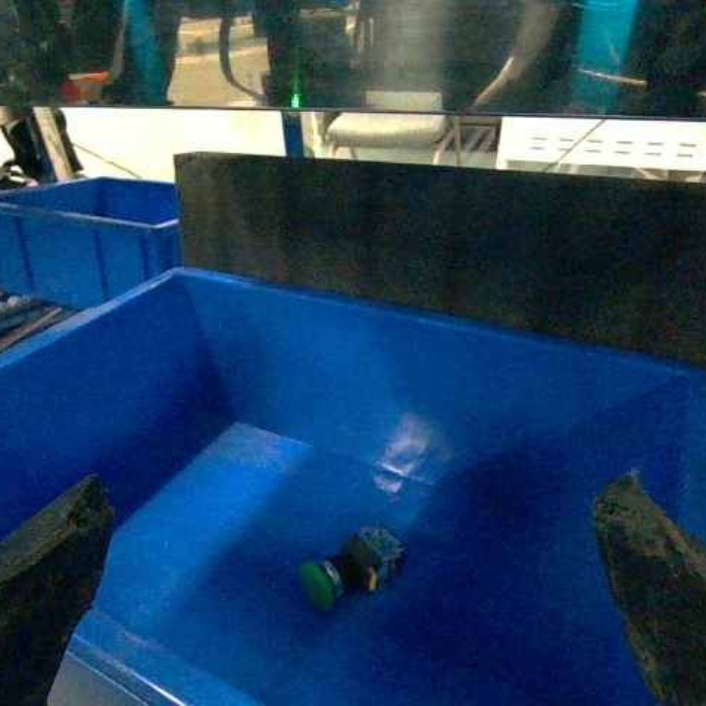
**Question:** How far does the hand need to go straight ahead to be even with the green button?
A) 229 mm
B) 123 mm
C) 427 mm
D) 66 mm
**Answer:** A)

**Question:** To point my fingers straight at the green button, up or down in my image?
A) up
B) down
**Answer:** B)

